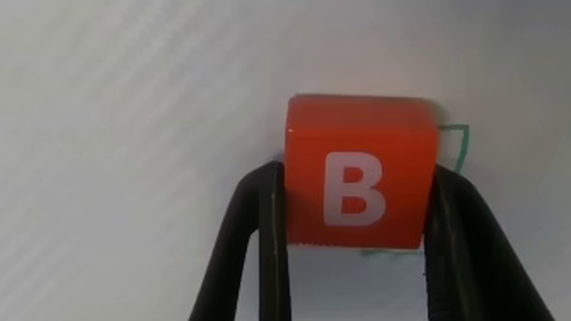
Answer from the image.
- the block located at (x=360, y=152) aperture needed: 3.0 cm
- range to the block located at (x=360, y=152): 11.2 cm
